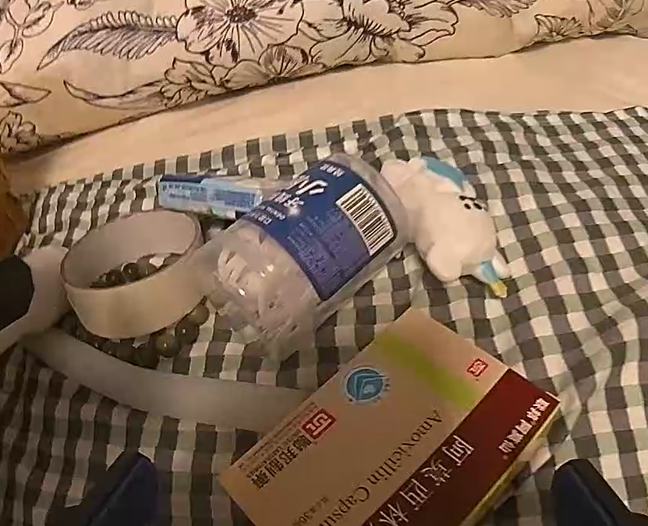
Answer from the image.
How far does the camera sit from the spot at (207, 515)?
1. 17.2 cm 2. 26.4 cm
1

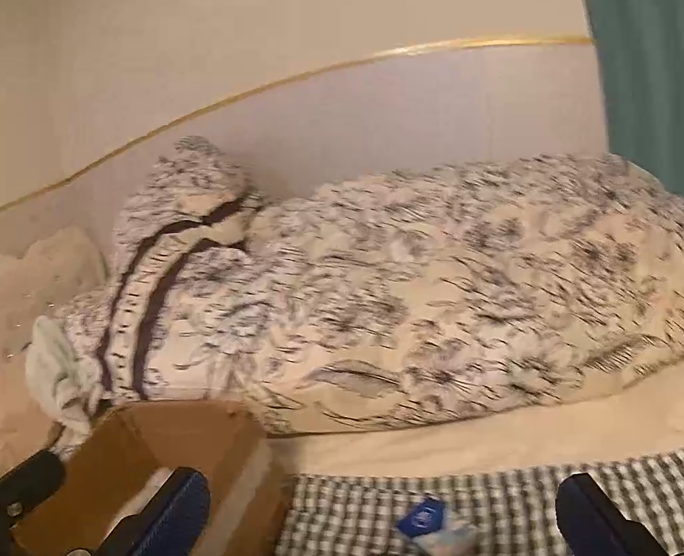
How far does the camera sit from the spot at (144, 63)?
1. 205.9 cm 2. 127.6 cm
2

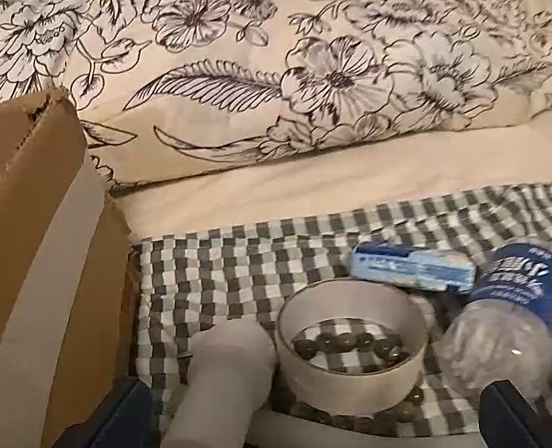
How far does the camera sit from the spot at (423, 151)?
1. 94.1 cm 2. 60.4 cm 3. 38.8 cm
3

